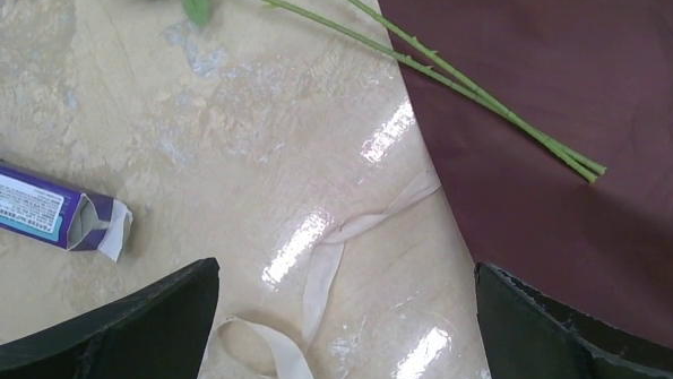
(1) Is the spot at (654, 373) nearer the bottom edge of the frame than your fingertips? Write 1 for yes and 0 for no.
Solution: 1
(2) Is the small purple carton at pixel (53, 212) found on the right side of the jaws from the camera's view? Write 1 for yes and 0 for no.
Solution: 0
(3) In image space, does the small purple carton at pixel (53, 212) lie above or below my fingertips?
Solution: above
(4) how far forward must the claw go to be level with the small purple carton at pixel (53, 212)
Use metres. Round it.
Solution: 0.14
